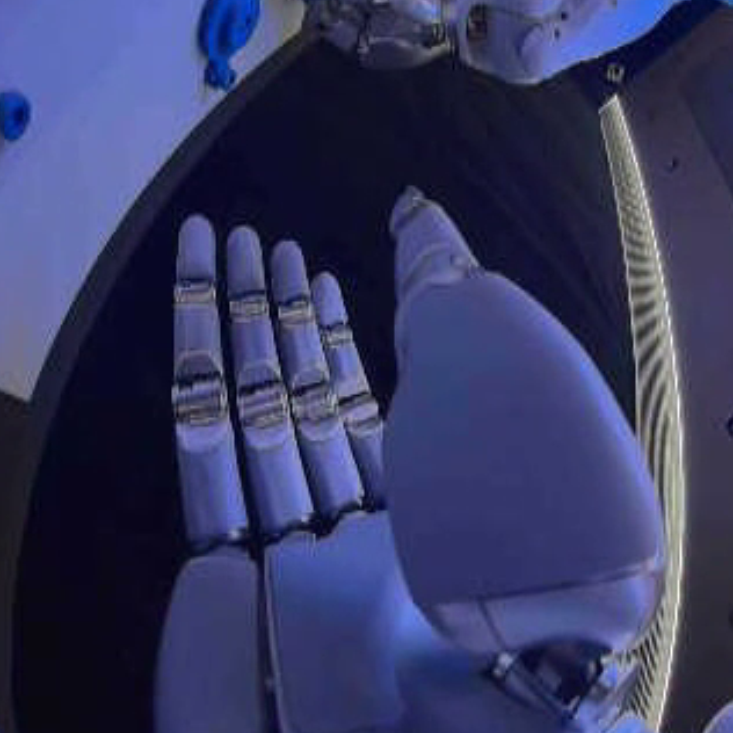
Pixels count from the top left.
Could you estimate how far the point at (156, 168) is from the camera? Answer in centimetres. Approximately 20.3cm
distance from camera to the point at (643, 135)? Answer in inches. Approximately 48.1in
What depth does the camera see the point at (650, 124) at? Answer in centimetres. Approximately 117.5cm
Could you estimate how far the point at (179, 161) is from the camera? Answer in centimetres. Approximately 23.5cm
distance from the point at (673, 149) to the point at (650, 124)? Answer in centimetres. Approximately 31.7cm
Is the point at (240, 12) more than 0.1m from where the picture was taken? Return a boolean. True
